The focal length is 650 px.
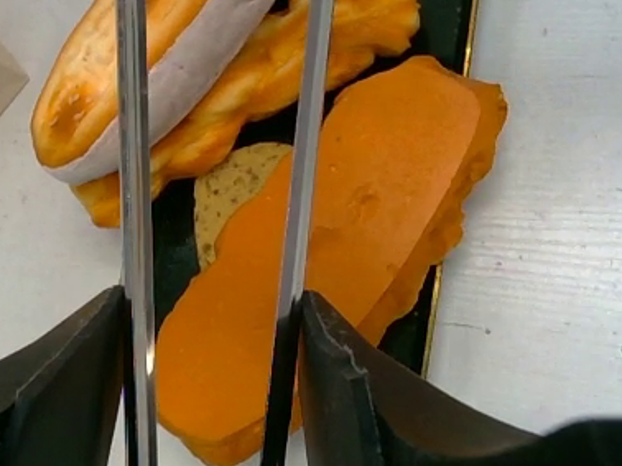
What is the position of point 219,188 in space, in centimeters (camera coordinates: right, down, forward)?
(-5.2, -2.5, 36.2)

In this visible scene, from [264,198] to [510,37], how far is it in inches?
6.34

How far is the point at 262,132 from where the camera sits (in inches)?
14.55

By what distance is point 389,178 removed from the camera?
0.977 feet

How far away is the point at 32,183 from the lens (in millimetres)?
436

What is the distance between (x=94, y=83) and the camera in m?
0.312

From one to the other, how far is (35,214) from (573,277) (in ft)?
1.105

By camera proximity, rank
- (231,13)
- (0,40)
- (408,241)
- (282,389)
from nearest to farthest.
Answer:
(282,389) → (408,241) → (231,13) → (0,40)

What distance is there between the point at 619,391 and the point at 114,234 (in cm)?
29.6

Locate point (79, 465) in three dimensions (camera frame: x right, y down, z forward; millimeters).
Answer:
(-36, 37, 98)

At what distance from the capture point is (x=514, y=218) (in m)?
0.340

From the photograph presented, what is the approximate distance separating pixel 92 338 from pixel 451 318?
0.258m

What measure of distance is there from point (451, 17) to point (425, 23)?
0.047 ft

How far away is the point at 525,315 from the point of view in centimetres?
33.2

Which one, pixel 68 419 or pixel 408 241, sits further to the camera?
pixel 408 241

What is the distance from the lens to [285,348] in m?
0.147

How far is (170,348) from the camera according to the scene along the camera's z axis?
31.3 cm

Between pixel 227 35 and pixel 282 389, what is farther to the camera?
pixel 227 35

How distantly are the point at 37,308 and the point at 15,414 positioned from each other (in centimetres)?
37.7

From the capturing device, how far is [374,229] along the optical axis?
0.296m

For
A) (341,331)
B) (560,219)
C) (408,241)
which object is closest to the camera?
(341,331)

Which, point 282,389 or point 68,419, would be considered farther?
point 282,389

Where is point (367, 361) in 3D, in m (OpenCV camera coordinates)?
(0.009, 0.020, 0.101)
